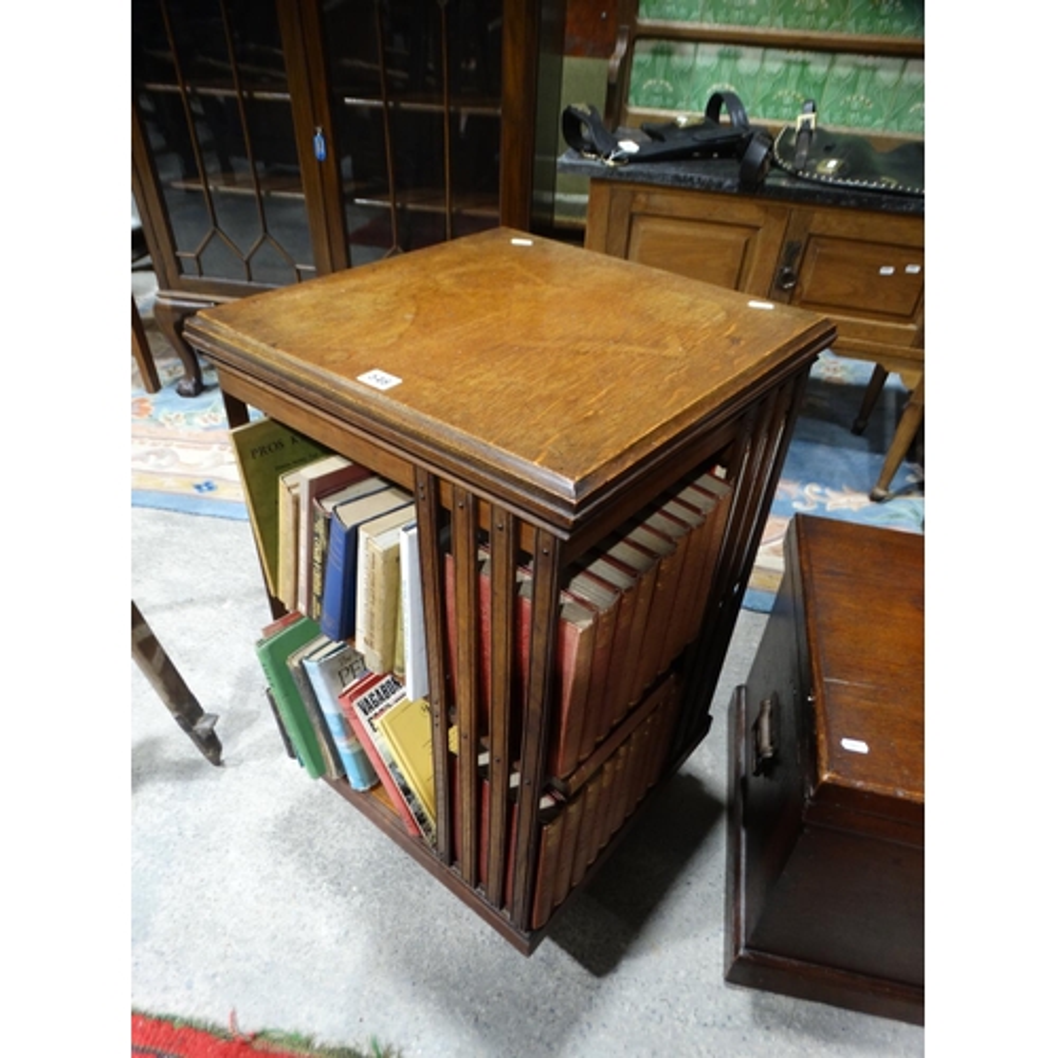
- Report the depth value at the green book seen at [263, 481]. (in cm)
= 102.1
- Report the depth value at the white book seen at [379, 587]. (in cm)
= 92.0
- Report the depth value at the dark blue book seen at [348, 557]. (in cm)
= 93.9
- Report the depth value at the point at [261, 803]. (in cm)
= 133.4
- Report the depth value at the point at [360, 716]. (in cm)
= 111.5
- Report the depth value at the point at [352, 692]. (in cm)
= 111.5
